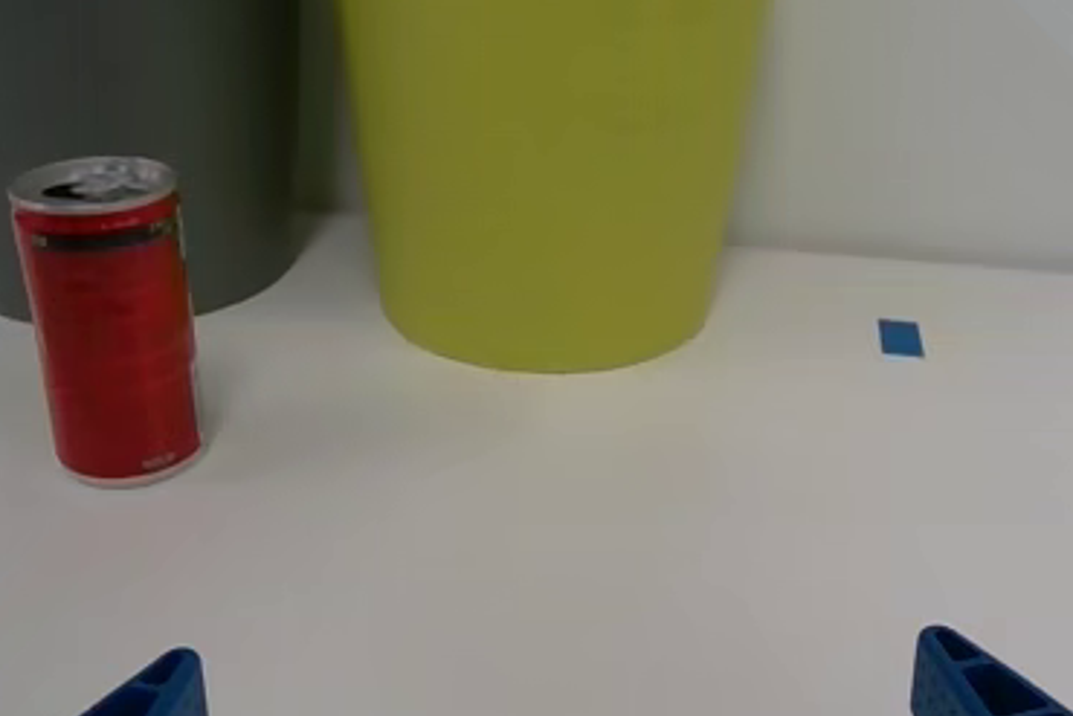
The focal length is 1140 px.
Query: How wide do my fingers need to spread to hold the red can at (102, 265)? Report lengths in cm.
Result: 4.9 centimetres
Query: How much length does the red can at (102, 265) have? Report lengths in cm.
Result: 11.3 centimetres
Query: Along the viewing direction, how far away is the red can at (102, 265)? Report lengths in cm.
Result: 36.2 centimetres
